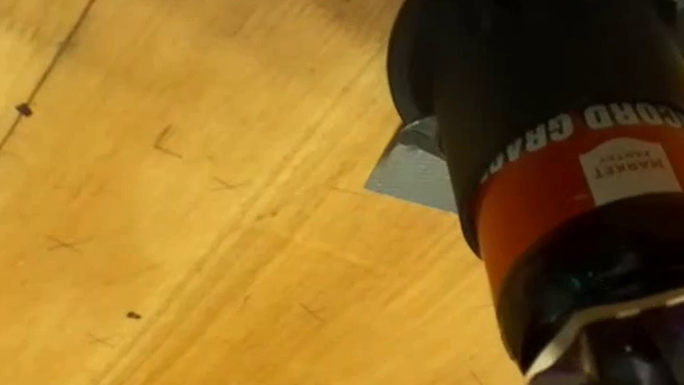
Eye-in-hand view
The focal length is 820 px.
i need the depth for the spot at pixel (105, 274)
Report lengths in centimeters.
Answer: 34.9
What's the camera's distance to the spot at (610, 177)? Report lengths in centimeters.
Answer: 19.1
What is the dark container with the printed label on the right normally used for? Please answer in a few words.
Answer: Holding food or drink
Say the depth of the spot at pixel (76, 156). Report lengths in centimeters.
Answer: 30.3
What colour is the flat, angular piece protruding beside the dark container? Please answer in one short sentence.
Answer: The flat, angular piece is grey.
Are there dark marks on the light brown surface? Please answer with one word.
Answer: Yes
